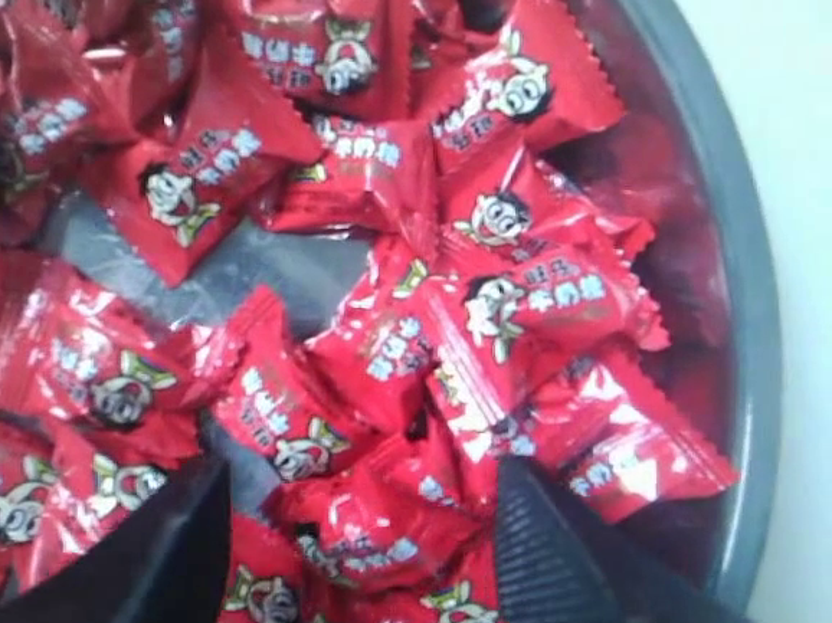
> What's the sideways correction so the jaws line up with the red candy at column 277, row 406? Measure in millimeters.
16 millimeters to the left.
> From the gripper's perspective, how far above or below its aim is the red candy at column 277, row 406? Measure in millimeters.
9 millimeters up.
> how much further does the gripper need to advance to be level with the red candy at column 277, row 406
Measure in millimeters.
Approximately 17 millimeters.
